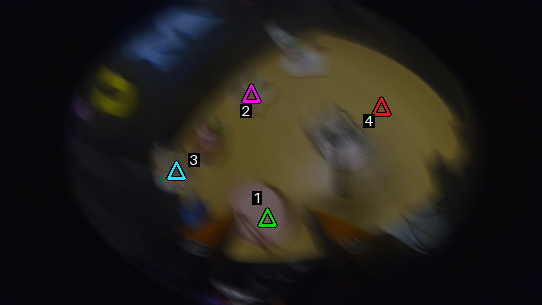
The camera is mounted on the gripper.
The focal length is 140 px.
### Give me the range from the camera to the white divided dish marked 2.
44.3 cm

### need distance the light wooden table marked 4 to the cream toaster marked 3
70.3 cm

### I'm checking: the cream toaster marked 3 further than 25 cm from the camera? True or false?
true

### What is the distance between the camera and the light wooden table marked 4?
23.2 cm

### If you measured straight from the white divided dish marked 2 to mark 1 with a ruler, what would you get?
45.4 cm

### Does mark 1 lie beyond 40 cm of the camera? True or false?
false

